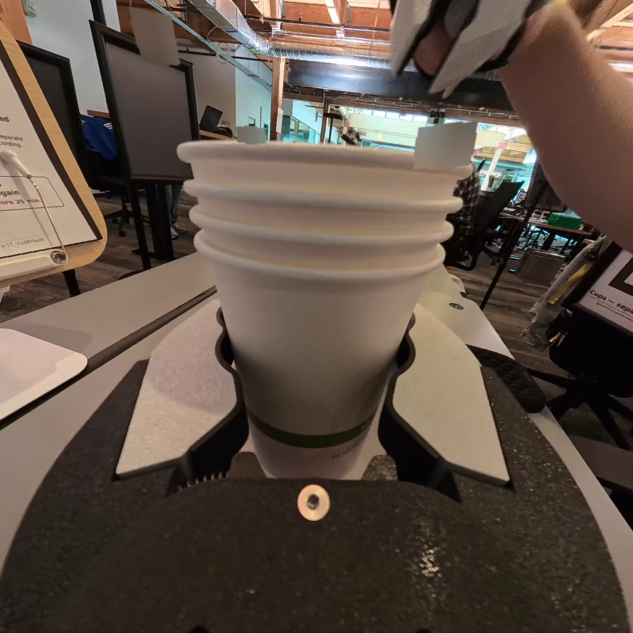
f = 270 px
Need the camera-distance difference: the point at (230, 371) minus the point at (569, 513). 0.032 meters
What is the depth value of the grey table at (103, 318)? 0.405 meters
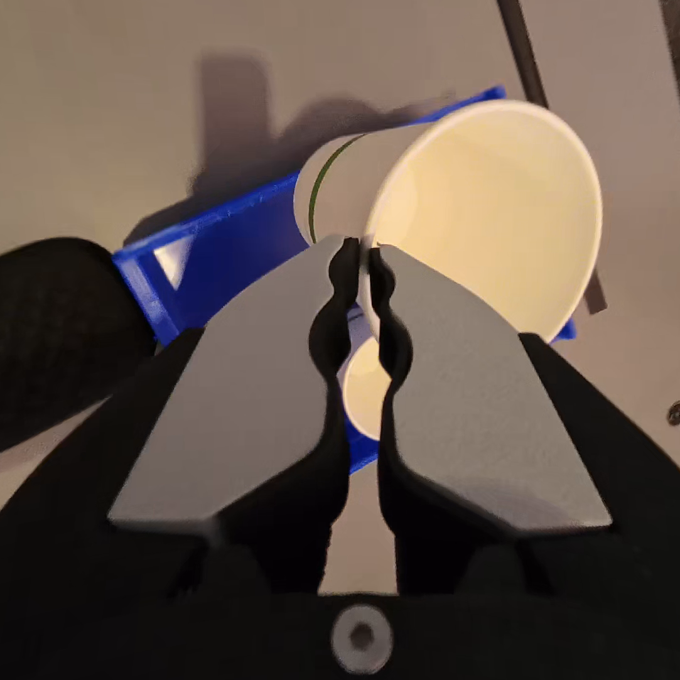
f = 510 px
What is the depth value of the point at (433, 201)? 0.190 meters
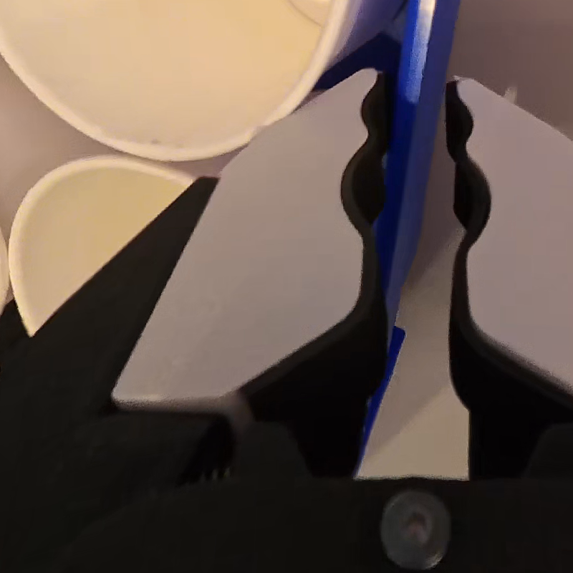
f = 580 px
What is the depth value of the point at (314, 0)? 0.149 meters
